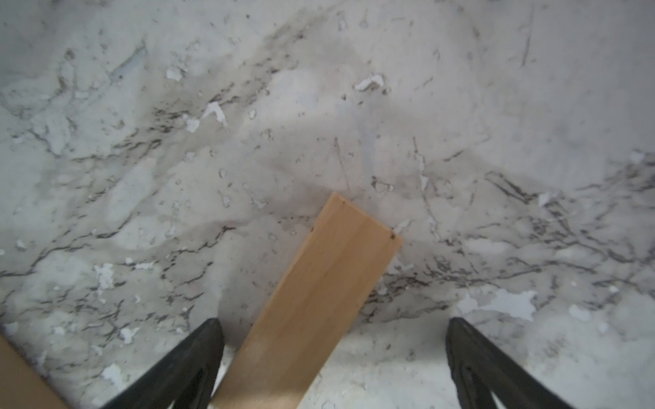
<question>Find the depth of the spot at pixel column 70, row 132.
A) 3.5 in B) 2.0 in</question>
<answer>A) 3.5 in</answer>
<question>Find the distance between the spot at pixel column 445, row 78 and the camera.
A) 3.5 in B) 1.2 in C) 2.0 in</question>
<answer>A) 3.5 in</answer>
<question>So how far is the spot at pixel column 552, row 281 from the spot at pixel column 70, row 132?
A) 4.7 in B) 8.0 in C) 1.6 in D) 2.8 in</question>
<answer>B) 8.0 in</answer>
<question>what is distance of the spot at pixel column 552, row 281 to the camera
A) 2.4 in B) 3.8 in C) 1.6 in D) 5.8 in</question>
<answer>B) 3.8 in</answer>
